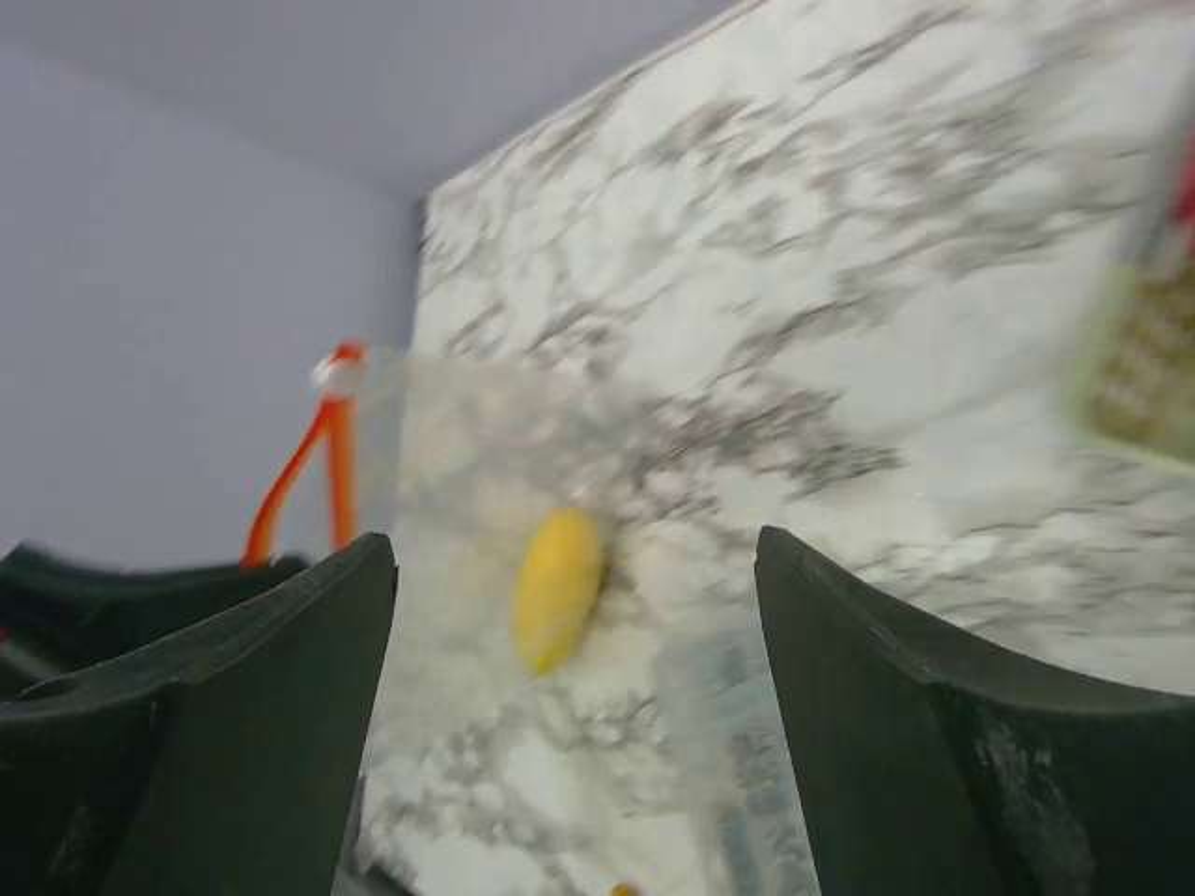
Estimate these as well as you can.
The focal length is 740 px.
Q: how long is the big yellow fruit actually, not in the image
Report lengths in mm.
A: 118 mm
Q: Judging by the image, how wide do you think the big yellow fruit is in mm?
A: 54 mm
Q: From this vantage point, how far off is the big yellow fruit in mm?
A: 501 mm
